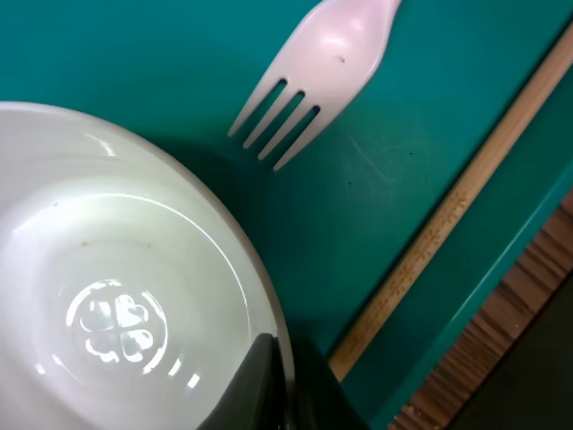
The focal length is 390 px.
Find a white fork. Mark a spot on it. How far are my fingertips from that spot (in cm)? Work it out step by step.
Where the fingertips would meet: pixel (283, 355), depth ≈ 9.5 cm
White fork: pixel (326, 61), depth ≈ 10.8 cm
Forward = object depth - fingertip depth = 10.8 - 9.5 = 1.3 cm
Right of the fingertips ≈ 1.2 cm
Down from the fingertips ≈ -7.7 cm
Distance = √(forward² + right² + down²) = √(1.3² + 1.2² + (-7.7)²) = 7.9 cm
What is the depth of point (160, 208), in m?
0.109
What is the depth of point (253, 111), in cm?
11.4
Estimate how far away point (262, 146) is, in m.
0.116
